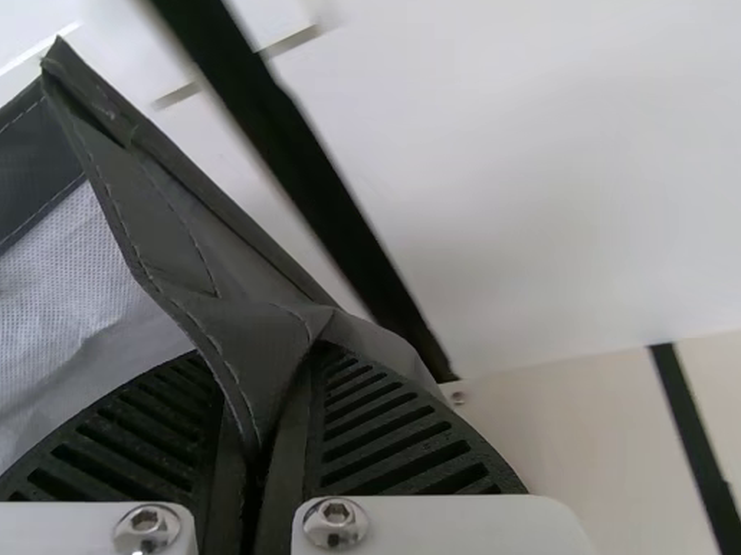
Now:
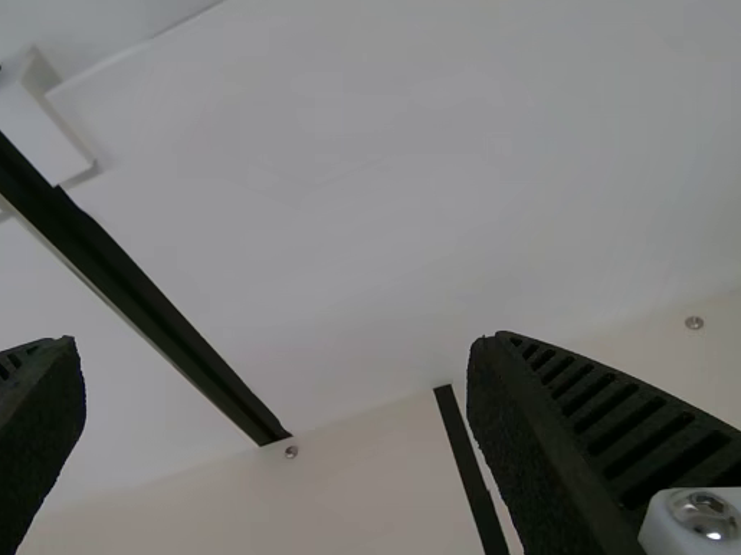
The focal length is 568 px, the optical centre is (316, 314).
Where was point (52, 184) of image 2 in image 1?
[256, 49]
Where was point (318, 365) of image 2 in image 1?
[518, 305]
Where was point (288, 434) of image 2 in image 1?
[455, 378]
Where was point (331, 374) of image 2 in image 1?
[530, 317]
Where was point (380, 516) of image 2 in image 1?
[572, 489]
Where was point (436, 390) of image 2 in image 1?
[652, 348]
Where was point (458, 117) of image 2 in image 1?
out of view
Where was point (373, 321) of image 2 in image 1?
[606, 259]
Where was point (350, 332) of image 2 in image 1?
[571, 270]
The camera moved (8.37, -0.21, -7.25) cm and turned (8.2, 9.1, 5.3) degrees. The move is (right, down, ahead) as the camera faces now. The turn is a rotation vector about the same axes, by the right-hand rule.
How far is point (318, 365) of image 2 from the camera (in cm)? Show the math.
In image 1: (518, 305)
Lens distortion: small
Without the rotation = (518, 305) rotated by (-8.2, -9.1, -5.3) degrees = (424, 371)
Parallax in x = 424 - 318 = 106 px
Pixels from centre = 424 - 316 = 108 px
Depth = (focal length * move right - pixels from centre * move ahead) / parallax = (568 * 8.37 - 108 * (-7.25)) / 106 = (4754.16 - (-783)) / 106 = 5537.16 / 106 = 52.2 cm
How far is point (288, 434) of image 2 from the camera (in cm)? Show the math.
In image 1: (455, 378)
Lens distortion: small
Without the rotation = (455, 378) rotated by (-8.2, -9.1, -5.3) degrees = (373, 450)
Parallax in x = 373 - 288 = 85 px
Pixels from centre = 373 - 316 = 57 px
Depth = (focal length * move right - pixels from centre * move ahead) / parallax = (568 * 8.37 - 57 * (-7.25)) / 85 = (4754.16 - (-413.25)) / 85 = 5167.41 / 85 = 60.8 cm
